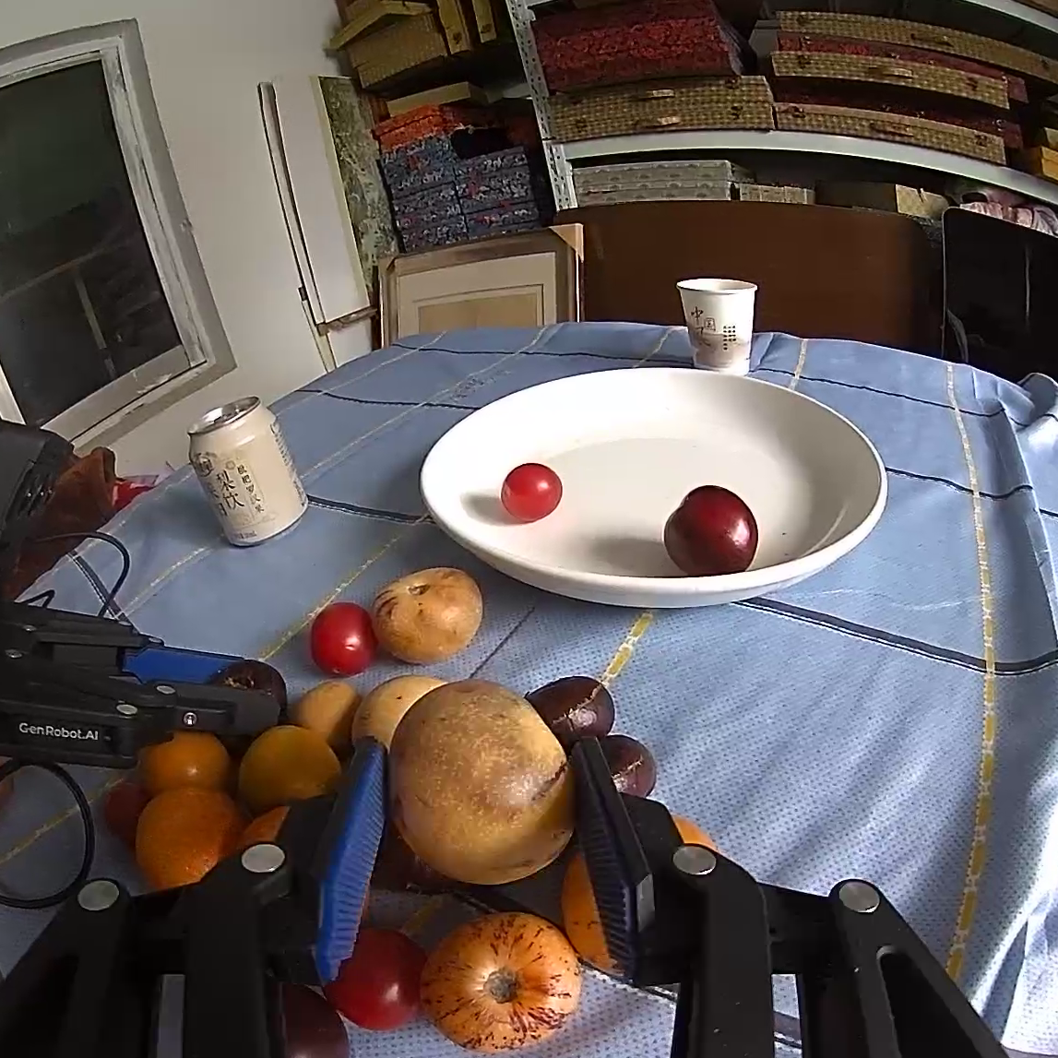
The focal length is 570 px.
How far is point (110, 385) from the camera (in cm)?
113.1
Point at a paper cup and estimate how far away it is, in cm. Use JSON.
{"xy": [716, 324], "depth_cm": 41.5}
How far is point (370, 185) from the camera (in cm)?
138.1
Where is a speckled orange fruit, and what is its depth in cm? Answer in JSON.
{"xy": [502, 981], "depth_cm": 11.5}
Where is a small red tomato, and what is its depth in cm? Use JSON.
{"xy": [531, 493], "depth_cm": 28.6}
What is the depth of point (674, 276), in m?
1.095
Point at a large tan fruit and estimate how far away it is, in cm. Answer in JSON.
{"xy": [483, 778], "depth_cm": 10.4}
